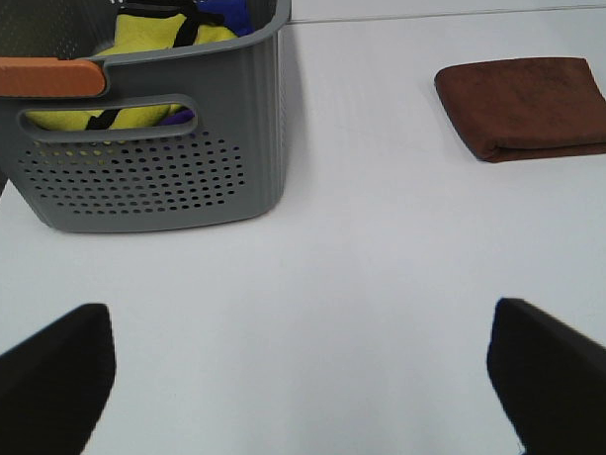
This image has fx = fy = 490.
What depth does the camera see the orange-brown strip at (45, 76) at? Give it in cm.
28.3 centimetres
Judging by depth only, is the yellow cloth at (155, 41) nearer to the viewer than point (571, 55)? Yes or no?
yes
quick q: point (401, 238) farther from cam than point (356, 408)? Yes or no?
yes
What is the depth value of point (230, 78)? Give it in cm.
30.6 centimetres
what is distance of point (546, 181) to the camera
Give it in cm.
46.2 centimetres
How much distance separates the camera from point (172, 62)? Give it in cm.
29.0 centimetres
How far does point (116, 443) lie from the point of view of this shot? Give it in cm.
33.1 centimetres
Roughly how far is the orange-brown strip at (45, 76) from the yellow cloth at (155, 41) in the actual scene? Give it in cm.
23.2 centimetres
